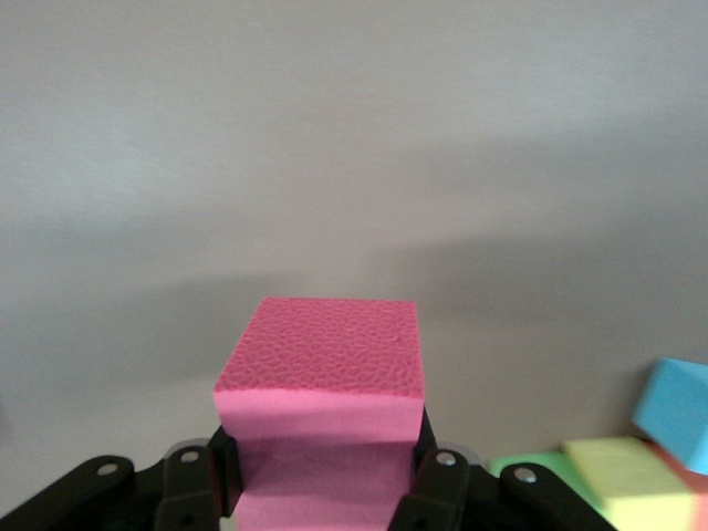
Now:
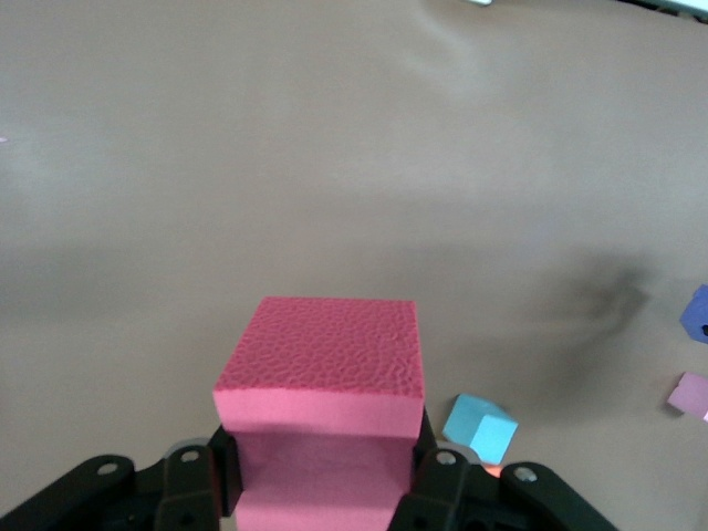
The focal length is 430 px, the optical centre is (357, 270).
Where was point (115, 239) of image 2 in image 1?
[69, 174]
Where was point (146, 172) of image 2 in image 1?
[82, 58]
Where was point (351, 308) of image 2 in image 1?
moved
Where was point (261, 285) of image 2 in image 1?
[293, 214]
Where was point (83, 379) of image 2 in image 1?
[82, 377]
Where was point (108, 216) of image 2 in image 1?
[50, 140]
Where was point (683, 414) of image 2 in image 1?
out of view
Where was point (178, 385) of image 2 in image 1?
[205, 377]
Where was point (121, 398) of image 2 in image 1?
[134, 399]
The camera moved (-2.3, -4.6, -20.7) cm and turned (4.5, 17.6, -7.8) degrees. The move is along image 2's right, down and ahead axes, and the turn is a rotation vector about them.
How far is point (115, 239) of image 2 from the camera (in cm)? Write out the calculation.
Match in image 1: (69, 174)
Lens distortion: small
Without the rotation = (69, 174) rotated by (-4.5, -17.6, 7.8) degrees = (-150, 125)
Shift in x = -150 - 115 = -265 px
Pixels from centre = -150 - 357 = -507 px
Depth = (focal length * move right - pixels from centre * move ahead) / shift = (430 * (-2.3) - (-507) * (-20.7)) / (-265) = (-989 - 10494.9) / (-265) = -11483.9 / (-265) = 43.3 cm
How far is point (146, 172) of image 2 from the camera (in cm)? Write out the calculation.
Match in image 1: (82, 58)
Lens distortion: small
Without the rotation = (82, 58) rotated by (-4.5, -17.6, 7.8) degrees = (-95, -8)
Shift in x = -95 - 146 = -241 px
Pixels from centre = -95 - 357 = -452 px
Depth = (focal length * move right - pixels from centre * move ahead) / shift = (430 * (-2.3) - (-452) * (-20.7)) / (-241) = (-989 - 9356.4) / (-241) = -10345.4 / (-241) = 42.9 cm
